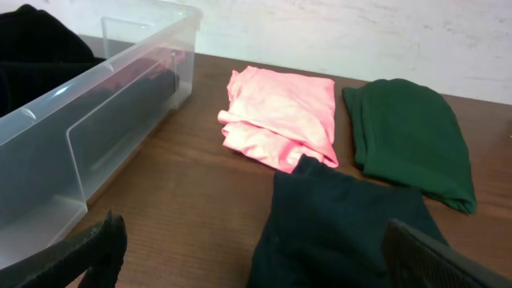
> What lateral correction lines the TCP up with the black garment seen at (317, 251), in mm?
Should be 54 mm to the right.
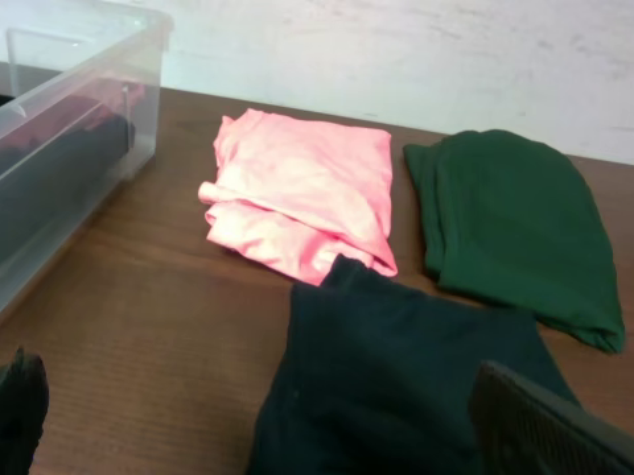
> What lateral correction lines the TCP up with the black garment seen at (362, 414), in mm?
Should be 54 mm to the right.
